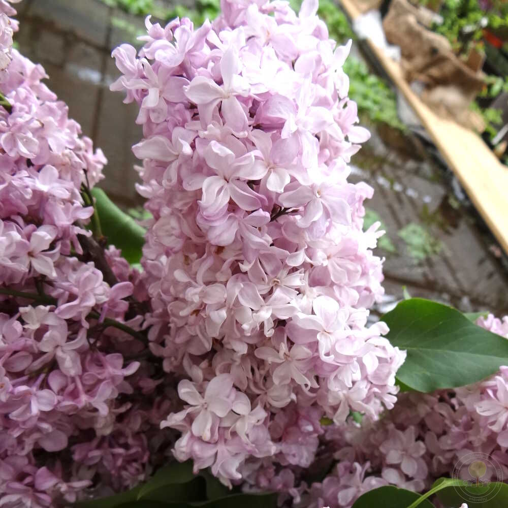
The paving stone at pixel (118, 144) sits 43.3 inches from the camera.
